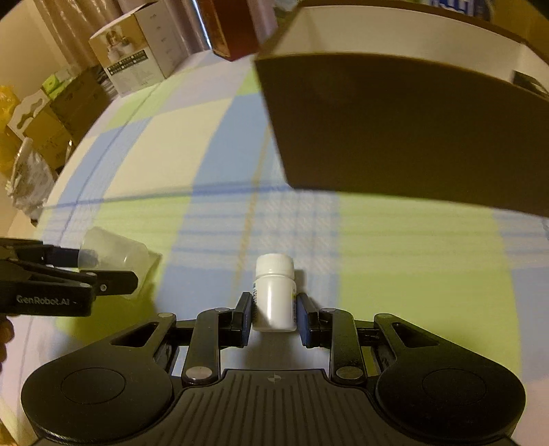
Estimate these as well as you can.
Depth of the smooth white bottle from the viewer? Report lengths in centimeters. Number only.

13.3

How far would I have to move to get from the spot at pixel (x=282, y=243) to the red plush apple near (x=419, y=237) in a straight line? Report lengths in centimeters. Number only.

no red plush apple visible

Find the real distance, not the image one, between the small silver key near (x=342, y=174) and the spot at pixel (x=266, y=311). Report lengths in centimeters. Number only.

no small silver key in this image

At what distance from the camera does the spot at pixel (x=410, y=58) appear? Report lengths in centimeters. Number only.

9.3

